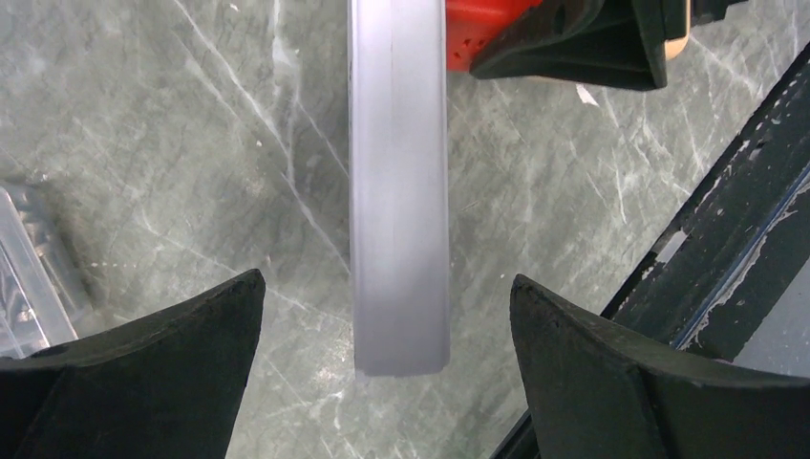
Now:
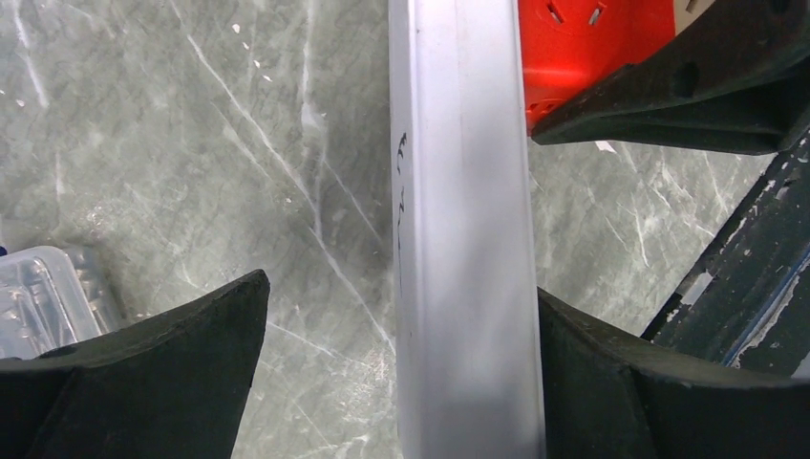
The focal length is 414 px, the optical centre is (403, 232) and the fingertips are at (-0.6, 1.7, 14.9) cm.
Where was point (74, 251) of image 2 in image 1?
[14, 190]
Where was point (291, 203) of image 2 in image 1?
[262, 146]
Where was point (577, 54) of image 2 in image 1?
out of view
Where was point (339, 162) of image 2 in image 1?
[314, 103]
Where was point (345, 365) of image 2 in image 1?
[319, 320]
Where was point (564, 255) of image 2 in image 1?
[545, 210]
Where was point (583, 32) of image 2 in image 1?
out of view
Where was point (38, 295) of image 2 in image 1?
out of view
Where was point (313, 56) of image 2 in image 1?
out of view
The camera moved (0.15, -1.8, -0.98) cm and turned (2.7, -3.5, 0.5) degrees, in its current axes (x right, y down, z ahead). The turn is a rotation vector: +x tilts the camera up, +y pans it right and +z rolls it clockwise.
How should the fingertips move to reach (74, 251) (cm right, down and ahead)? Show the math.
Same point in image 1: (14, 190)
Lens distortion: small
Without the rotation = (14, 190) rotated by (-2.7, 3.5, -0.5) degrees = (60, 214)
Parallax in y = 214 - 251 = -37 px
Pixels from centre = 214 - 232 = -18 px
Depth = (focal length · move down - pixels from centre · move ahead) / parallax = (414 · (-1.8) - (-18) · (-0.98)) / (-37) = (-745.2 - 17.64) / (-37) = -762.84 / (-37) = 20.6 cm
Right of the camera ≈ -16.7 cm
Down from the camera ≈ 1.0 cm
From the fingertips = (right, down, depth) - fingertips = (-16.7, 1.0, 20.6) - (-0.6, 1.7, 14.9) = (-16.1, -0.7, 5.7) cm
If I closed now, would that point be between the fingertips? no
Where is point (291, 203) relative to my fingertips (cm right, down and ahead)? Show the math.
Same point in image 1: (262, 146)
Lens distortion: small
Without the rotation = (262, 146) rotated by (-2.7, 3.5, -0.5) degrees = (290, 169)
Parallax in y = 169 - 203 = -34 px
Pixels from centre = 169 - 232 = -63 px
Depth = (focal length · move down - pixels from centre · move ahead) / parallax = (414 · (-1.8) - (-63) · (-0.98)) / (-34) = (-745.2 - 61.74) / (-34) = -806.94 / (-34) = 23.7 cm
Right of the camera = (x - centre x) · depth / focal length = (291 - 403) · 23.7 / 414 = -6.4 cm
Down from the camera = (y - centre y) · depth / focal length = (203 - 232) · 23.7 / 414 = -1.7 cm
From the fingertips = (right, down, depth) - fingertips = (-6.4, -1.7, 23.7) - (-0.6, 1.7, 14.9) = (-5.8, -3.4, 8.8) cm
If I closed now, would that point be between the fingertips? no
